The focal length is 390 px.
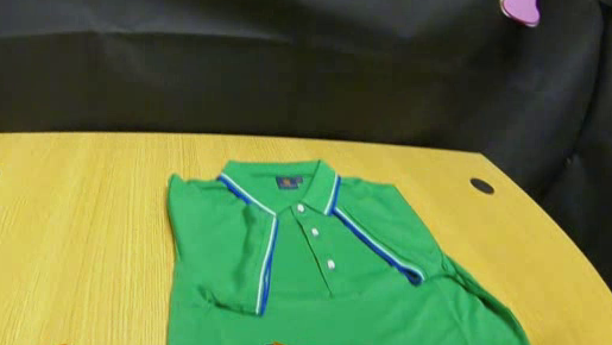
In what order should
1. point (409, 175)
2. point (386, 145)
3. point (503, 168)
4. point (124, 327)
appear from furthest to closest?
point (503, 168), point (386, 145), point (409, 175), point (124, 327)

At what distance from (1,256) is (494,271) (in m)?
0.559

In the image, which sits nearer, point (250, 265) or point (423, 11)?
point (250, 265)

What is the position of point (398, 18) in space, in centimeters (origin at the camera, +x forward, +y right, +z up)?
(58.5, 17.5, 28.7)

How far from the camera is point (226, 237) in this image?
14.46 inches

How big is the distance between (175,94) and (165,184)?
0.186 m

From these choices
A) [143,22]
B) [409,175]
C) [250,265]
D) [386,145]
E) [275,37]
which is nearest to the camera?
[250,265]

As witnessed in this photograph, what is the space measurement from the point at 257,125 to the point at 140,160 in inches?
8.37

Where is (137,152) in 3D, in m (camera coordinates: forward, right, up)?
(0.501, -0.237, 0.035)

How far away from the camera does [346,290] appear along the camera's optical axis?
0.338m

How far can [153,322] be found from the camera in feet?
0.825

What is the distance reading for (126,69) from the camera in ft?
1.627

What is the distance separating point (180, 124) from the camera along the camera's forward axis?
57.7 centimetres

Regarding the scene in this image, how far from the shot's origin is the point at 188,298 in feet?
0.921

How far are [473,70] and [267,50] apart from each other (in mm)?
410

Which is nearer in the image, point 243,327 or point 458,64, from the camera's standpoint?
point 243,327

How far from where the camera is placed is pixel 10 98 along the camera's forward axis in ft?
1.450

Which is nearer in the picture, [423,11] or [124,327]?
[124,327]

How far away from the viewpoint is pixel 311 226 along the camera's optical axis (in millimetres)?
423

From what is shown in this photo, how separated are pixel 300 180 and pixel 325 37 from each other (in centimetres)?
26.0

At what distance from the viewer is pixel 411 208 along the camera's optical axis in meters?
0.516

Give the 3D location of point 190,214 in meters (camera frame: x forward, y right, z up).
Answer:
(0.384, -0.120, -0.050)

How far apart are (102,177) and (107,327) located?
0.843 ft
